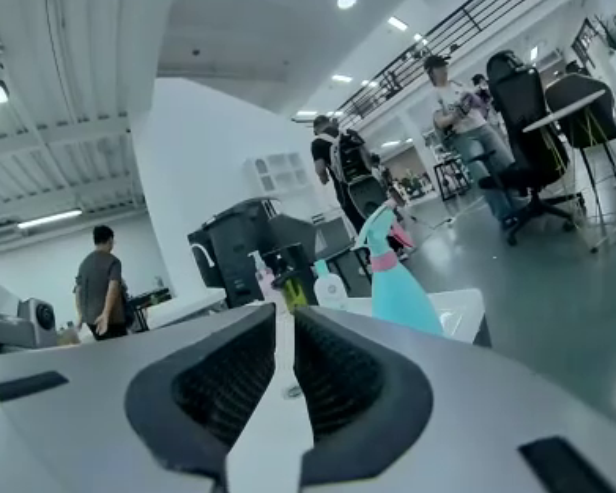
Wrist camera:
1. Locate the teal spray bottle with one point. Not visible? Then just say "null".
(396,274)
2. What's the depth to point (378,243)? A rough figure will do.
0.3 m
